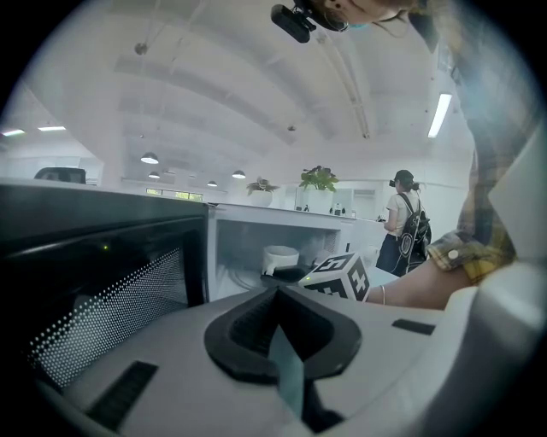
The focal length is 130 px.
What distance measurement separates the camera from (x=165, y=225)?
3.80 inches

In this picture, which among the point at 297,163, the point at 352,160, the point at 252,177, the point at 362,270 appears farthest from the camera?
the point at 252,177

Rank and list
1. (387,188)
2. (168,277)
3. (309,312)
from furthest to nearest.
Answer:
(387,188), (168,277), (309,312)

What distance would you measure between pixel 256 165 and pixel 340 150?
3347mm

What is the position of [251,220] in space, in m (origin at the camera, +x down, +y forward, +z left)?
(-0.001, 0.243, 0.046)

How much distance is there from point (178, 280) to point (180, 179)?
6217 mm

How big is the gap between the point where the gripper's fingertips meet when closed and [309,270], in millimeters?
155

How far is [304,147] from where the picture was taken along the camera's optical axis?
153.65 inches

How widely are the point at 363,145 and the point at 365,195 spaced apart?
137.2cm

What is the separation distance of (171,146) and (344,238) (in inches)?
226.35

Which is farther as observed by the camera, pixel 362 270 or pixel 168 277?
pixel 362 270

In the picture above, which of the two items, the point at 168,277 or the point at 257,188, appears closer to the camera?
the point at 168,277

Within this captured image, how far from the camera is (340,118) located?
95.76 inches

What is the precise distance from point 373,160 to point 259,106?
10.275ft

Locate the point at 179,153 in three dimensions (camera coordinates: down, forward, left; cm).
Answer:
(-263.7, 397.7, 369.3)

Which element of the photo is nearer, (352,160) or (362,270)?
(362,270)

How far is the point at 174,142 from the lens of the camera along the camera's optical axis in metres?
3.395

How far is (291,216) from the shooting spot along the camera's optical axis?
25.8cm

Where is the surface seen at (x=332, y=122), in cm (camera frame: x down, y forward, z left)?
(-253.1, 267.0, -143.9)

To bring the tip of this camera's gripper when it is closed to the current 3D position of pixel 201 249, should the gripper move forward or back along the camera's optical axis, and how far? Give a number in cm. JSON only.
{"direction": "forward", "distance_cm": 8.7}

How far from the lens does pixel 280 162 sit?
14.790 feet

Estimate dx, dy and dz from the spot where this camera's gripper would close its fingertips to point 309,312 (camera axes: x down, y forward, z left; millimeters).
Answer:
(-1, -47, -11)

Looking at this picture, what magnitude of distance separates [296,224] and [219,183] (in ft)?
19.418

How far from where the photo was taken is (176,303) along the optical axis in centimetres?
13.6

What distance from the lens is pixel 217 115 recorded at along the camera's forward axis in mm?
2707

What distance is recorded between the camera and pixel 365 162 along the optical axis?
9.191 feet

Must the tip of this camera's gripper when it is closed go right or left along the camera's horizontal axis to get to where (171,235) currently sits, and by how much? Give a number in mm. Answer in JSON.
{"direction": "left", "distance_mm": 114}
